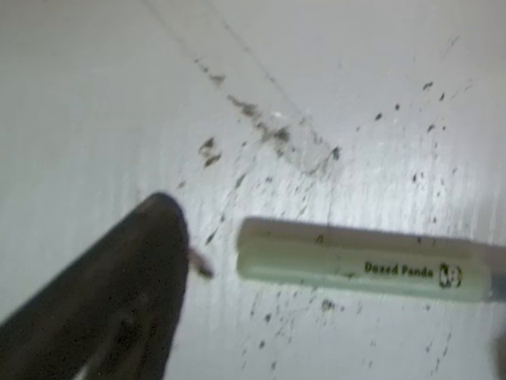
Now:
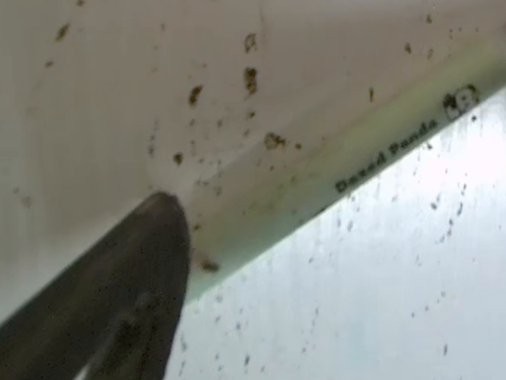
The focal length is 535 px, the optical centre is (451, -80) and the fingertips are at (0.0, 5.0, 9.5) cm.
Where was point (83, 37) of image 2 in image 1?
[222, 239]
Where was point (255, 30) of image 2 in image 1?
[323, 232]
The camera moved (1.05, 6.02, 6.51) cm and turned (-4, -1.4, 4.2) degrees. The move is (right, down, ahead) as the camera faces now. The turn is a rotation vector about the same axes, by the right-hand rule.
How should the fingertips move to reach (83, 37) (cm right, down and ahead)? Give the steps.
Match in image 1: (222, 239)
Lens distortion: small
Without the rotation = (222, 239) rotated by (4, 1.4, -4.2) degrees = (267, 202)
Disparity in x = 267 - 83 = 184 px
Pixels from centre = 267 - 451 = -184 px
Depth = (focal length × move right - pixels from centre × move ahead) / disparity = (535 × 1.05 - (-184) × 6.51) / 184 = (561.75 - (-1197.84)) / 184 = 1759.59 / 184 = 9.6 cm
Right of the camera = (x - centre x) × depth / focal length = (83 - 451) × 9.6 / 535 = -6.6 cm
Down from the camera = (y - centre y) × depth / focal length = (37 - (-80)) × 9.6 / 535 = 2.1 cm
Offset = (right, down, depth) - fingertips = (-6.6, 2.1, 9.6) - (0.0, 5.0, 9.5) = (-6.6, -2.9, 0.1) cm
Between the fingers? no
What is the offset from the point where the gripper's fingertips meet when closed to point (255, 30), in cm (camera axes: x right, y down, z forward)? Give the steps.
Match in image 1: (323, 232)
Lens distortion: small, but non-square pixels can throw off triangulation
Estimated depth ≈ 10.8 cm
Right of the camera = (x - centre x) × depth / focal length = (255 - 451) × 10.8 / 535 = -4.0 cm
Down from the camera = (y - centre y) × depth / focal length = (30 - (-80)) × 10.8 / 535 = 2.2 cm
Offset = (right, down, depth) - fingertips = (-4.0, 2.2, 10.8) - (0.0, 5.0, 9.5) = (-4.0, -2.8, 1.3) cm
Between the fingers? no
